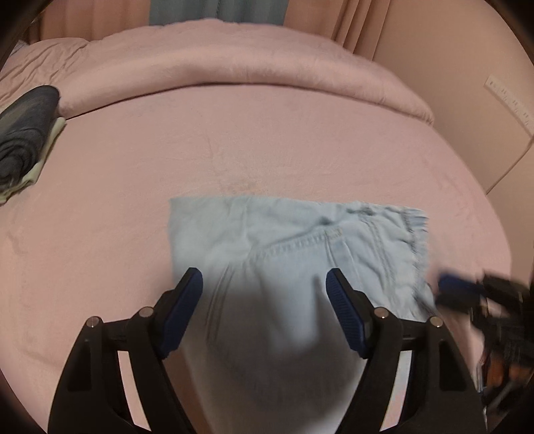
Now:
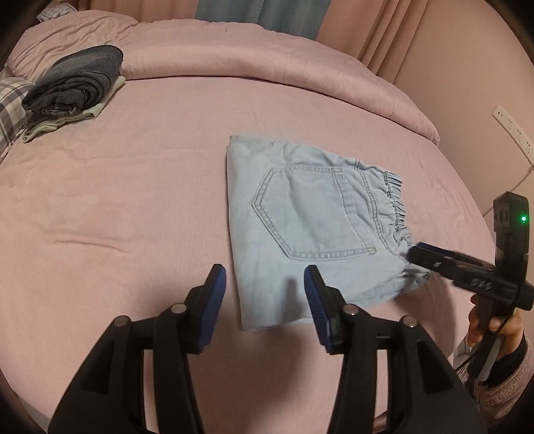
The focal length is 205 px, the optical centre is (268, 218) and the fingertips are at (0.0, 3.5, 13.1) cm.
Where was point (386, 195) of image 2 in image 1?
[409, 248]
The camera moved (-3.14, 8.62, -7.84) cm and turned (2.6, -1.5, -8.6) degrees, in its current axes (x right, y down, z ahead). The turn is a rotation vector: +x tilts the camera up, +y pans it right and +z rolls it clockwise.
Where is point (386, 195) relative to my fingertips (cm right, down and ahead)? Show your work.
Match in image 1: (409, 248)
Lens distortion: too large to triangulate
Estimated depth ~ 22.1 cm
Right of the camera ~ 14.4 cm
Down from the camera ~ -2.8 cm
From the fingertips = (right, down, depth) - fingertips = (14.4, -2.8, 22.1) - (0.0, 3.5, 13.1) = (14.4, -6.3, 9.0) cm
If I closed now, would that point be between the fingertips? no
